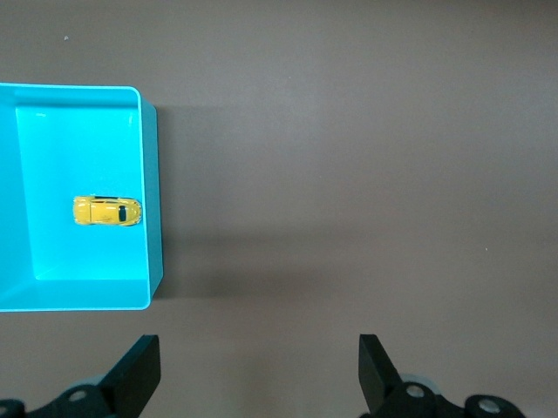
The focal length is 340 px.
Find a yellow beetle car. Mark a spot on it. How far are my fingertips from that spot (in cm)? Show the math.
Where the fingertips would meet: pixel (260, 340), depth ≈ 16.4 cm
Yellow beetle car: pixel (91, 209), depth ≈ 54.3 cm
Ahead = object depth - fingertip depth = 54.3 - 16.4 = 37.9 cm
Right of the fingertips ≈ -29.7 cm
Down from the fingertips ≈ -6.8 cm
Total distance = sqrt(ahead^2 + right^2 + down^2) = sqrt(37.9^2 + (-29.7)^2 + (-6.8)^2) = 48.6 cm
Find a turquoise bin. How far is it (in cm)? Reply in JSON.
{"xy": [74, 141], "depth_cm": 55.3}
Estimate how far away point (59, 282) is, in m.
0.58
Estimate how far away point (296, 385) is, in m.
0.66
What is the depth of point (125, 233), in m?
0.58
